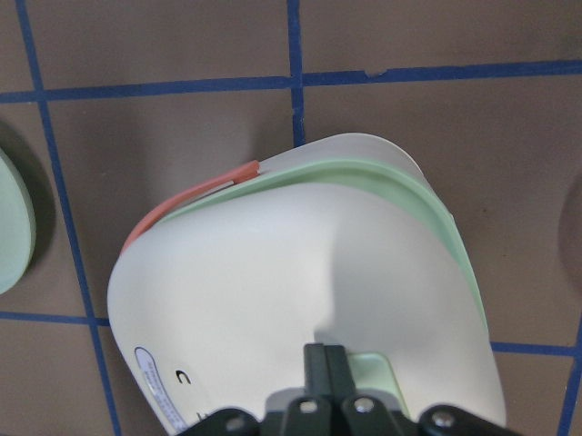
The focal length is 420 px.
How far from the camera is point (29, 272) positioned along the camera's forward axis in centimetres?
46.0

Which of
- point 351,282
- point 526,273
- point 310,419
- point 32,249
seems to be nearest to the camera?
point 310,419

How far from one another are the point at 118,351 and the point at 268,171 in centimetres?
36.0

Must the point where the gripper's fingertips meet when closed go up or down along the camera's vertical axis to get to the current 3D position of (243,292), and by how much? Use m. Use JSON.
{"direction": "up", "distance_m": 0.026}

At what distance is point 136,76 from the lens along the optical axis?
36.3 cm

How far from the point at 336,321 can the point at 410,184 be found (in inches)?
3.00

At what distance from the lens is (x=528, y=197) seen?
0.335 meters

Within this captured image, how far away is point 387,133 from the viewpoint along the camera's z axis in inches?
13.36

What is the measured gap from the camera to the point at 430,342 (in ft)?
0.564

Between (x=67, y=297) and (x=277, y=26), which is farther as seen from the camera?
(x=67, y=297)

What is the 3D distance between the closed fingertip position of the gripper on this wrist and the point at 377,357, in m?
0.024

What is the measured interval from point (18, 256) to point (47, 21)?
0.784 ft

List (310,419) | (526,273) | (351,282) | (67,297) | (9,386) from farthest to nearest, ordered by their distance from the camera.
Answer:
1. (9,386)
2. (67,297)
3. (526,273)
4. (351,282)
5. (310,419)

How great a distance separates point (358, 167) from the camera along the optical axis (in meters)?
0.202

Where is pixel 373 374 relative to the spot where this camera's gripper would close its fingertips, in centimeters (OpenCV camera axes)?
(2.0, 0.4, 0.9)

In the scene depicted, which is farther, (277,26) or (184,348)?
(277,26)

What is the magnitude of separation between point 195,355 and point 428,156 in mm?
236

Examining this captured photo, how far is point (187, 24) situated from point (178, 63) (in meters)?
0.032

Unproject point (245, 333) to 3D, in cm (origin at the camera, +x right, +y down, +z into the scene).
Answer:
(-2.3, 5.3, 18.9)

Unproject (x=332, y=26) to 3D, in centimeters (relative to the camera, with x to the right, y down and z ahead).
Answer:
(2.7, -14.4, 32.1)

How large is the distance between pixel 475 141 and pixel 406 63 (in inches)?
3.19

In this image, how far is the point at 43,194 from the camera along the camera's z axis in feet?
1.385

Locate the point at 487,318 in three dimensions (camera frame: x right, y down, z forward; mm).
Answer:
(171, 92, 375)

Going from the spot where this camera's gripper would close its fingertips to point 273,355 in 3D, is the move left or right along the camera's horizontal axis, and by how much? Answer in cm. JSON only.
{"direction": "left", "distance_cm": 2.1}

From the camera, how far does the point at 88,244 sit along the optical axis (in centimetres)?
43.2

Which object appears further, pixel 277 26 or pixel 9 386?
pixel 9 386

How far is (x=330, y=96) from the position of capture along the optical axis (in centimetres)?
33.8
